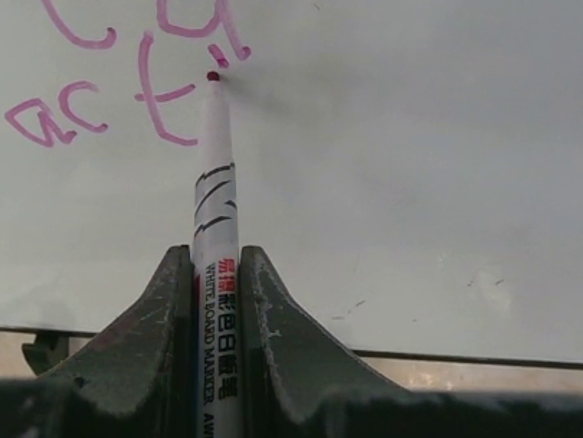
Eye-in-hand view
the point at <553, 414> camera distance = 3.6 centimeters.
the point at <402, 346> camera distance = 30.3 centimeters.
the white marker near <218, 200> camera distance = 13.8 centimeters.
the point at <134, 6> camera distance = 15.2 centimeters.
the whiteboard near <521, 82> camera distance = 16.7 centimeters.
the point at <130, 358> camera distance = 8.0 centimeters.
